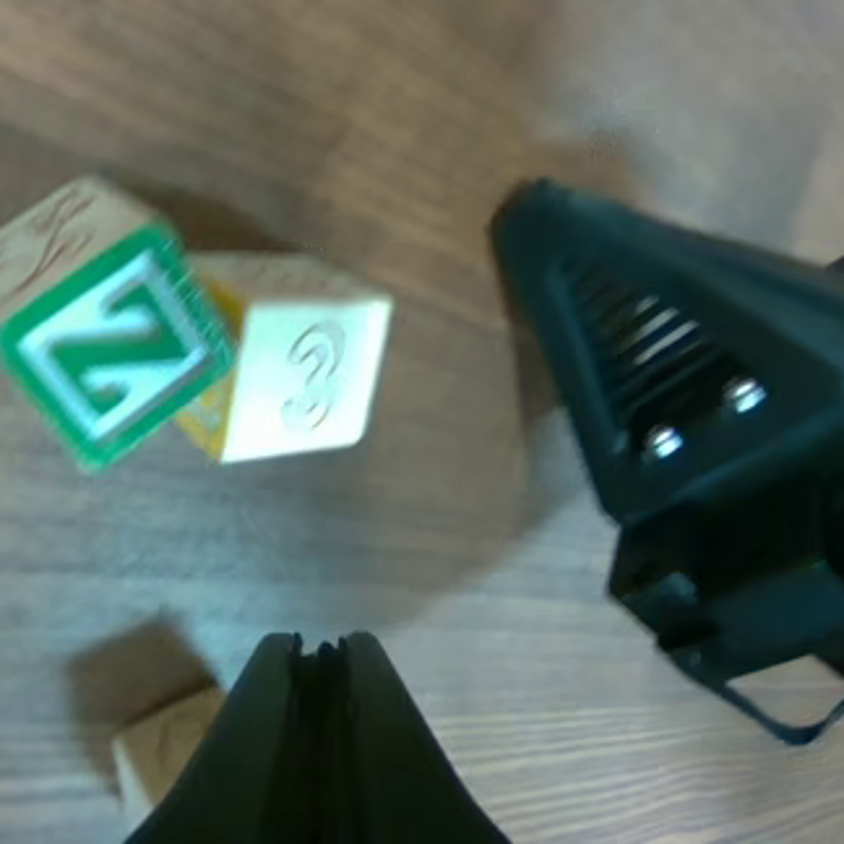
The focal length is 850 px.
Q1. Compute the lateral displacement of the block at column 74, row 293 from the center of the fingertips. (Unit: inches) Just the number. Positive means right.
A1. -1.4

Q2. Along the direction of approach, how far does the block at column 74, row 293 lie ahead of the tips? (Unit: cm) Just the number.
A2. 4.1

